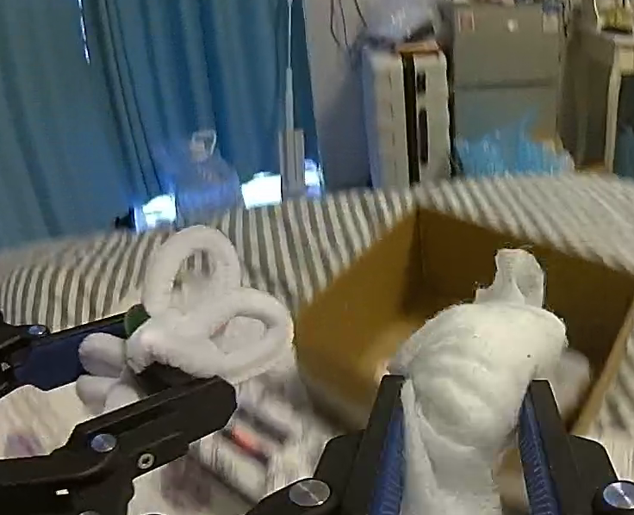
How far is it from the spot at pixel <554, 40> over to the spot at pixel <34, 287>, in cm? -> around 180.0cm
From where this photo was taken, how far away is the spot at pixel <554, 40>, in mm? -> around 1664mm
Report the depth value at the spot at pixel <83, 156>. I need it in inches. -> around 76.6in
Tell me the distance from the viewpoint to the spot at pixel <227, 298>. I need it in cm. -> around 18.4cm
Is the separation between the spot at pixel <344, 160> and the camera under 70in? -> nope
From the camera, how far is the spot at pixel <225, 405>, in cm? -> around 16.1cm
